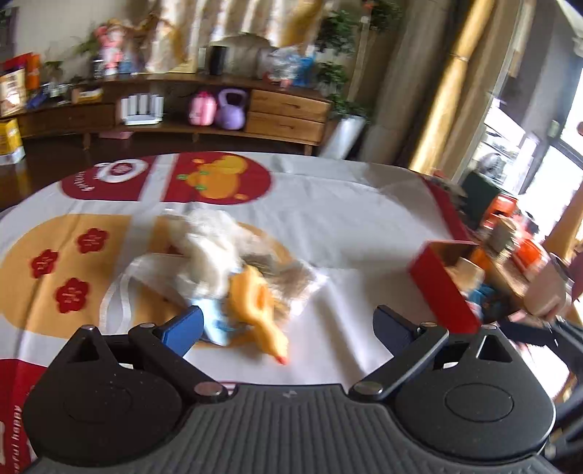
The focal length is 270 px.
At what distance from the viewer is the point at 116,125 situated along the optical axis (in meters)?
1.377

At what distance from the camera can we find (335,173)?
0.666 metres

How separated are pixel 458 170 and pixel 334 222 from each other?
5.562ft

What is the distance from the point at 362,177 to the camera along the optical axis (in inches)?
27.46

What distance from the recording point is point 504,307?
0.384m

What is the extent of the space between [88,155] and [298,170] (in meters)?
1.536

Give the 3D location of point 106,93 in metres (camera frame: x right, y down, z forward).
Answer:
(-1.174, -0.963, 1.265)

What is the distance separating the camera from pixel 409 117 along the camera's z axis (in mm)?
1645

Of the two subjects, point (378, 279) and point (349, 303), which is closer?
point (349, 303)

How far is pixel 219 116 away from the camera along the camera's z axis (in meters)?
1.547

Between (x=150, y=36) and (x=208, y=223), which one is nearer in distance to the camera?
(x=208, y=223)

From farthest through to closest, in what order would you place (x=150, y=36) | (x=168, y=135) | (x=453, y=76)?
(x=168, y=135) → (x=453, y=76) → (x=150, y=36)

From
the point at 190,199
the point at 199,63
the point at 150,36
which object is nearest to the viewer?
the point at 190,199

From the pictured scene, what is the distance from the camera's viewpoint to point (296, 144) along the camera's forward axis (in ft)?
5.952

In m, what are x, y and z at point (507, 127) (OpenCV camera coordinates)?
(1.792, -0.944, 1.548)

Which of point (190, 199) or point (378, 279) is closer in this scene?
point (378, 279)

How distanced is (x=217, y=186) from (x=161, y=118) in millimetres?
1482

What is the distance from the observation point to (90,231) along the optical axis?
337mm

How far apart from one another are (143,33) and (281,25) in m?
0.908

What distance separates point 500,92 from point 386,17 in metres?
0.946

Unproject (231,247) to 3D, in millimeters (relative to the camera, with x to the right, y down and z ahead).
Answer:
(-73, 6, 344)

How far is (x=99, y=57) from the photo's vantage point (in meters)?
1.146

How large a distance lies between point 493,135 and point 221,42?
2141 mm
